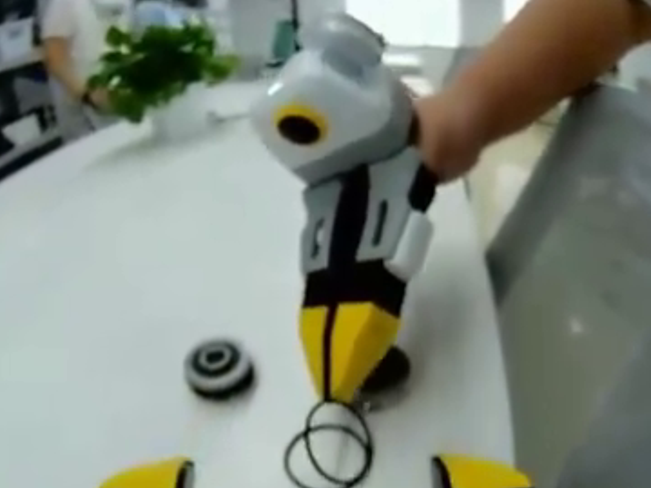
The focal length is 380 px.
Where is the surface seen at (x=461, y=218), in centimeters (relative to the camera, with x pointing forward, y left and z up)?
(40.4, -14.9, 3.0)

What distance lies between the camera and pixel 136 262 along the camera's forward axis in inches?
14.16

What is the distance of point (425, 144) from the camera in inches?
8.55

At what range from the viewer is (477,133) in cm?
24.0

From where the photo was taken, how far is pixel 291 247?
1.192 ft

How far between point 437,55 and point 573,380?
4.795 meters

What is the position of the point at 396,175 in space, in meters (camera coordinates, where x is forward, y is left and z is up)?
(0.198, -0.037, 0.036)

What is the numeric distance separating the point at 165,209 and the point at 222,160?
19.7cm

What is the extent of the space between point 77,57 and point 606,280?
1795mm

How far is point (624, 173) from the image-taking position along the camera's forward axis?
20.8 centimetres

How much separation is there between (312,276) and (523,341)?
0.606 feet

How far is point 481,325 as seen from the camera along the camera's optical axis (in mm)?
258

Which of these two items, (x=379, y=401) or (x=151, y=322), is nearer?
(x=379, y=401)

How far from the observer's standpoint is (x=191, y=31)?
2.427ft

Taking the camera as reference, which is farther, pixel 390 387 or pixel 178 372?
pixel 178 372

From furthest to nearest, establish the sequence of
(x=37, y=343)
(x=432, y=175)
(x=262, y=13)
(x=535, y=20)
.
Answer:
(x=262, y=13)
(x=37, y=343)
(x=535, y=20)
(x=432, y=175)

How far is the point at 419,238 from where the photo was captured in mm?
181
